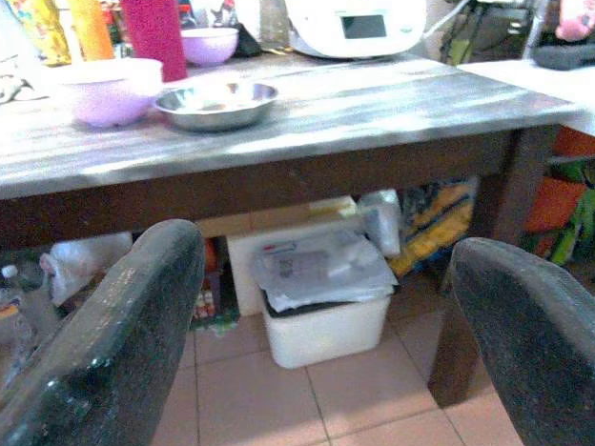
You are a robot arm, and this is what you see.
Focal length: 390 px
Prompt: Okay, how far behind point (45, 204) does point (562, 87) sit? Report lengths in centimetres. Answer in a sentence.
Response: Depth-wise, point (562, 87) exceeds point (45, 204) by 19.9 cm.

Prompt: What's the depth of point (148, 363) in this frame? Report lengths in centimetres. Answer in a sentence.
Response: Point (148, 363) is at a depth of 6.9 cm.

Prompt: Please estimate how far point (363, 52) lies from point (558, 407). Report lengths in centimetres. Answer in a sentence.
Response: distance from point (363, 52) to point (558, 407) is roughly 78.8 cm

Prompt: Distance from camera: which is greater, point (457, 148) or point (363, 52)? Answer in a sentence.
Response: Given point (457, 148) and point (363, 52), the farther one from the lens is point (363, 52).

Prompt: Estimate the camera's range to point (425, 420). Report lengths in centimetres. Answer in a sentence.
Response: The depth of point (425, 420) is 87.3 cm.

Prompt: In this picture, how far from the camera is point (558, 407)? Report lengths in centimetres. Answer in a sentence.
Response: From where the picture was taken, point (558, 407) is about 6.4 cm away.

